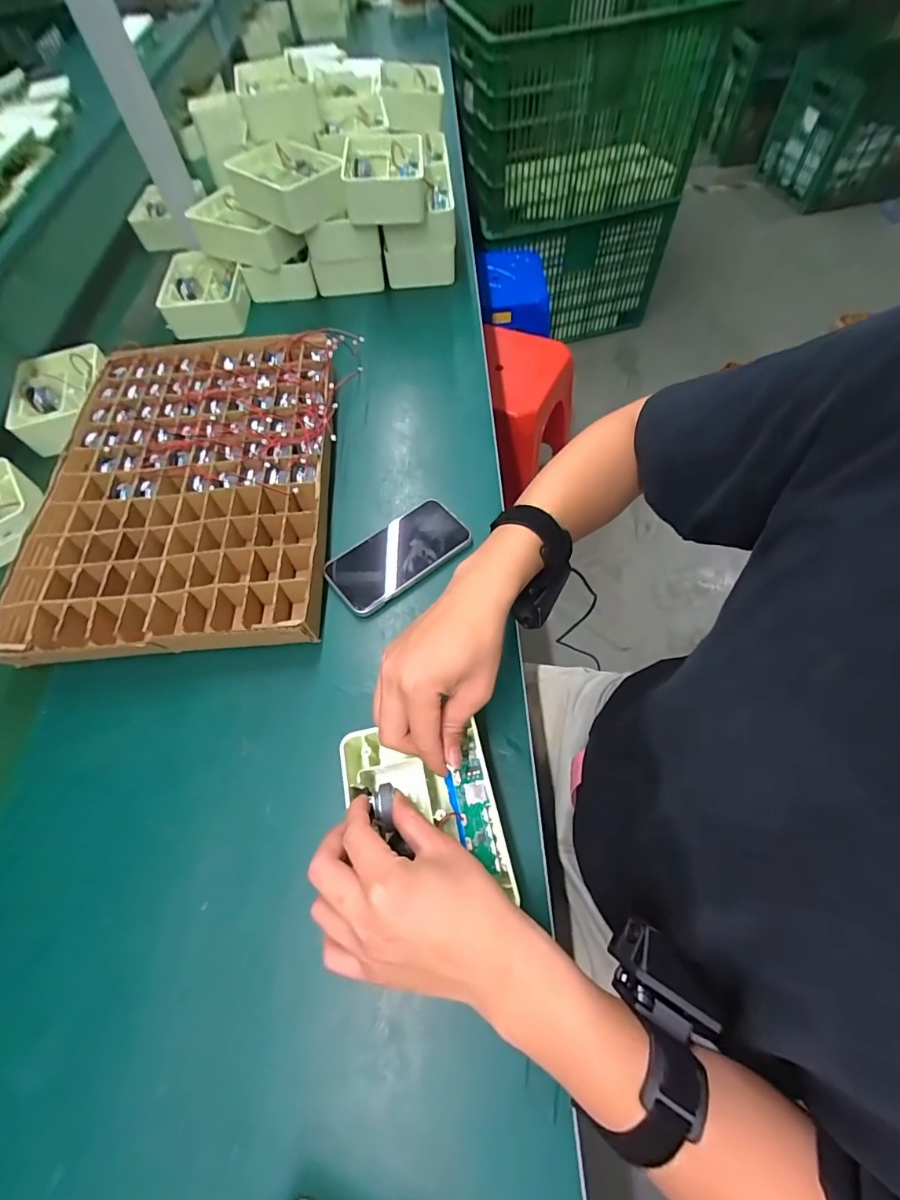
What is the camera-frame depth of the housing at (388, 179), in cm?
63.7
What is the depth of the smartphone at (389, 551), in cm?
48.2
